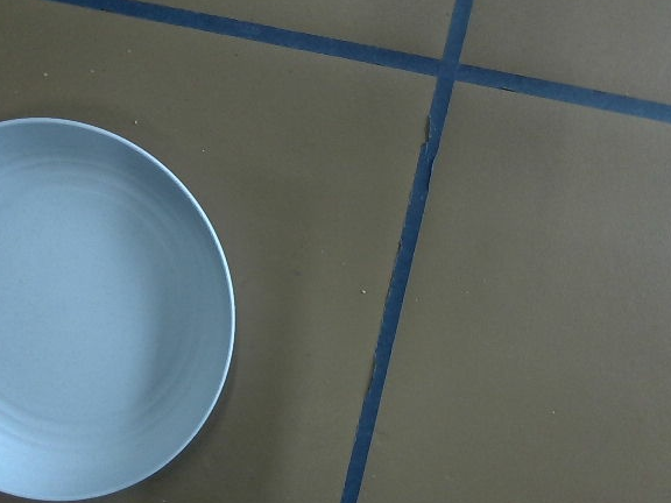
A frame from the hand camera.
### What distance separates pixel x=488, y=154 from the camera, in centimetres? A rough figure will do. Number only.
32

### How much distance lies between pixel x=408, y=497 and pixel x=319, y=0, point to point, in centimetres? A rough figure will do. Number only.
31

### What distance separates pixel x=488, y=154 from pixel x=210, y=327, in centimetres? A rough figure will do. Number only.
20

### I'd like the distance from the camera to pixel x=337, y=84. [centimetres] A rough figure will do. Number only.
32

### Please tell me the depth of pixel x=210, y=327 as seen from the camera. [centimetres] A rough figure will do. Number only.
33

### What is the distance between the camera and pixel x=408, y=497, in centimetres? A rough figure will do. Number only.
34

### Report the point-to-point distance between pixel x=5, y=151 and pixel x=337, y=84. [centimetres] A rough figure will do. Number only.
20

